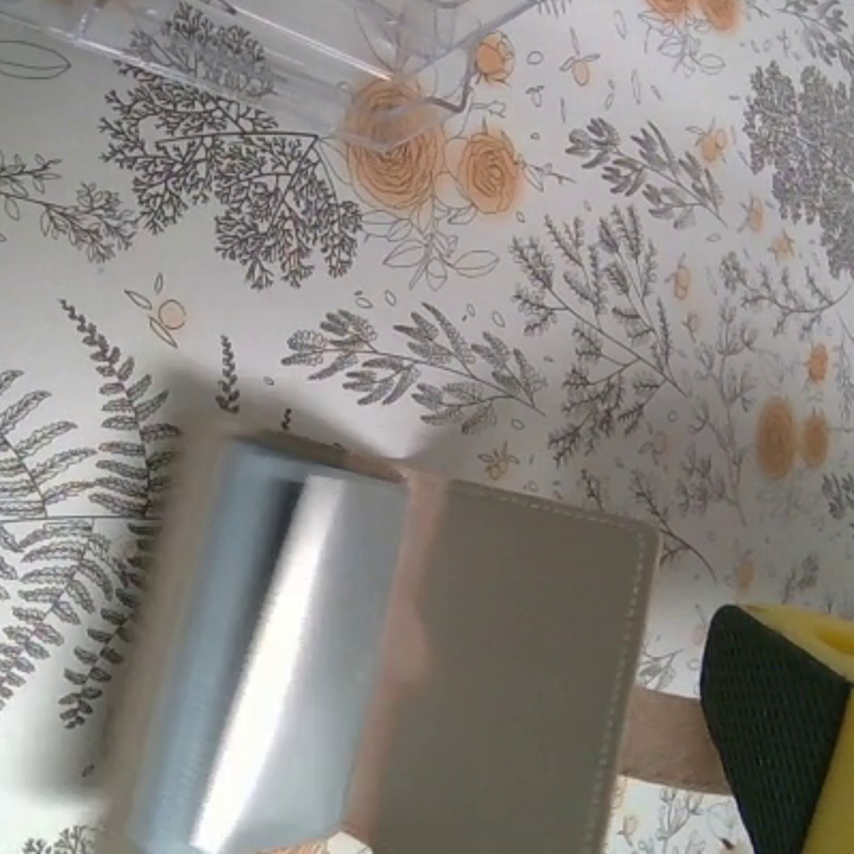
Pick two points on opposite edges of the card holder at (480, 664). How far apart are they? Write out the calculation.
Actual span ~ 11.8 cm
Opposite edges: (143, 634), (623, 722)
Span in pixels = sqrt((623 - 143)**2 + (722 - 634)**2) = 488 px
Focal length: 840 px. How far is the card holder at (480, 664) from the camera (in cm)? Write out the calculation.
Distance from the camera = focal length * actual span / span in pixels = 840 * 11.8 / 488 = 20.3 cm
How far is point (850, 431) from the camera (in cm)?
43.9
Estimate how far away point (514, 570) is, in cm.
22.1
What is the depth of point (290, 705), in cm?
20.2
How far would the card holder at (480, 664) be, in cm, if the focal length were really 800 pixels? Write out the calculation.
Distance from the camera = focal length * actual span / span in pixels = 800 * 11.8 / 488 = 19.3 cm
